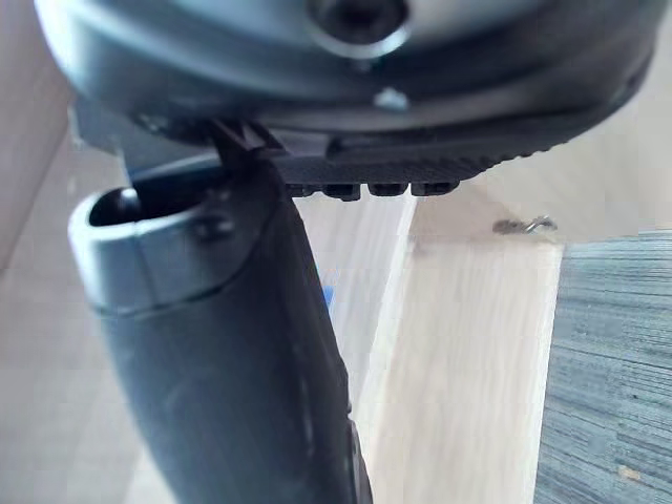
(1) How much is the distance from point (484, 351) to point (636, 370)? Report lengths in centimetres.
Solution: 23.4
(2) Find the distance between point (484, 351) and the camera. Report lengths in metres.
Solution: 0.649
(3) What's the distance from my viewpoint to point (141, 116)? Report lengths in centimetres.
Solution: 4.8
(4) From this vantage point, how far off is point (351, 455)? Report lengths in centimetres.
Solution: 7.1
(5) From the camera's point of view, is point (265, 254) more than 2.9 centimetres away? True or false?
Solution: true
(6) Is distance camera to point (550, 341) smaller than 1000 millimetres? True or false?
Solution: true
